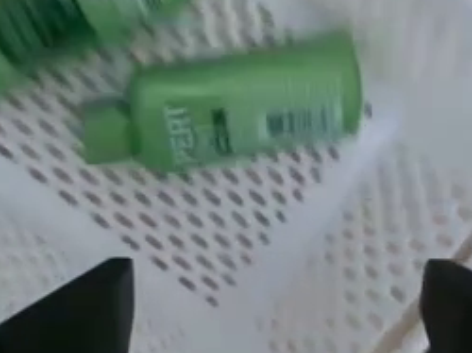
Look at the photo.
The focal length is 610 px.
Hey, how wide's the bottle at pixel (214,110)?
3.4 cm
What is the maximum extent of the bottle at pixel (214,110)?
9.7 cm
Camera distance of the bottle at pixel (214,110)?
20.4 cm
